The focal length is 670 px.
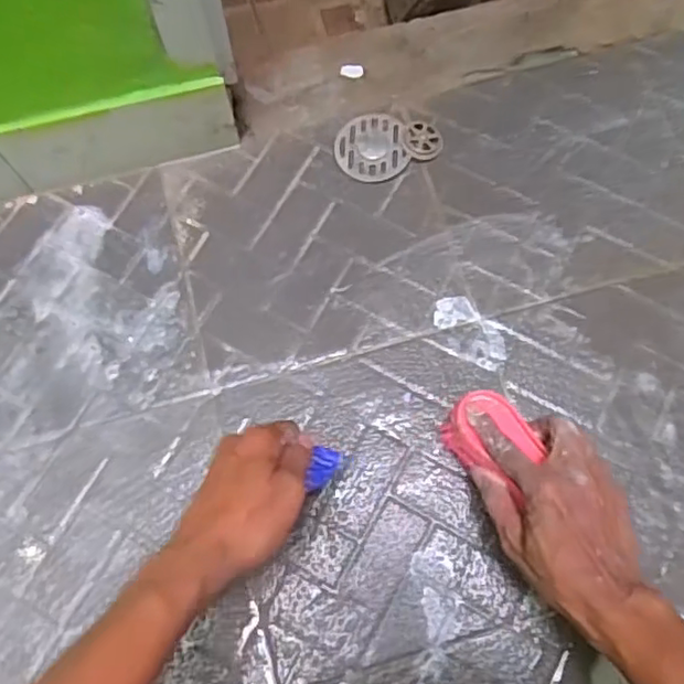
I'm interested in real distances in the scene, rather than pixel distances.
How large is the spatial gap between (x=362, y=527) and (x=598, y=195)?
0.383m

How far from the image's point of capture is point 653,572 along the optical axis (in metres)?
0.530

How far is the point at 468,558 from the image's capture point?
0.536 meters

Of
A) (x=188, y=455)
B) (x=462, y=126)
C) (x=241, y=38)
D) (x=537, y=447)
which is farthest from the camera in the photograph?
(x=241, y=38)

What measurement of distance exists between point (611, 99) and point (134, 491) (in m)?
0.587

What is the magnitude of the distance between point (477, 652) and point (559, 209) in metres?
0.399

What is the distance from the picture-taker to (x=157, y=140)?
0.619 metres

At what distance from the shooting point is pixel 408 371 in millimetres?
585

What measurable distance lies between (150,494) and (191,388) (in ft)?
0.310

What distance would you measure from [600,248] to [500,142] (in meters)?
0.144

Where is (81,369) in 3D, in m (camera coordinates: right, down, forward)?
(-0.230, 0.024, 0.592)

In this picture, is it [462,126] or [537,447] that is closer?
[537,447]

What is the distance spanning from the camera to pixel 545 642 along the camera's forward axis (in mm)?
515

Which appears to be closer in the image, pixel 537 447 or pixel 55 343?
pixel 537 447

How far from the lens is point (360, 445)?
1.855 feet

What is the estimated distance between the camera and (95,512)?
559mm

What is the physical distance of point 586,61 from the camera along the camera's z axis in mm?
678

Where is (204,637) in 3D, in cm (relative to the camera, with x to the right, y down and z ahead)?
(-10.6, 22.7, 51.8)

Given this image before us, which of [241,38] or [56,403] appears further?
[241,38]

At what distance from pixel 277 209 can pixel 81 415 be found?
257 millimetres

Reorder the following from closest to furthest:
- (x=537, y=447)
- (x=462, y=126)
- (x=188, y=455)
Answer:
(x=537, y=447) < (x=188, y=455) < (x=462, y=126)

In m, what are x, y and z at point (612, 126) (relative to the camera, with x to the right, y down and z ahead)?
(0.269, -0.214, 0.656)

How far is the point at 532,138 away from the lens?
656 millimetres
